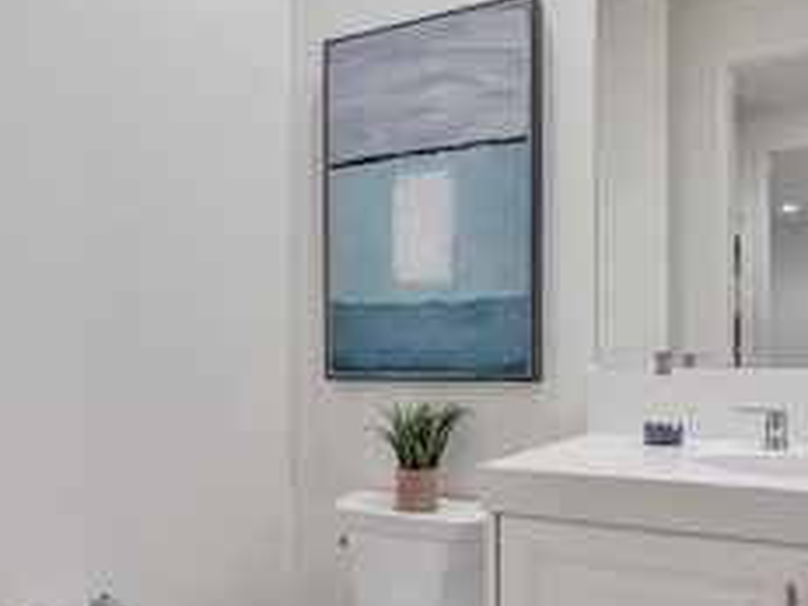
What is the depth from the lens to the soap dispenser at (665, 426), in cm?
153.7
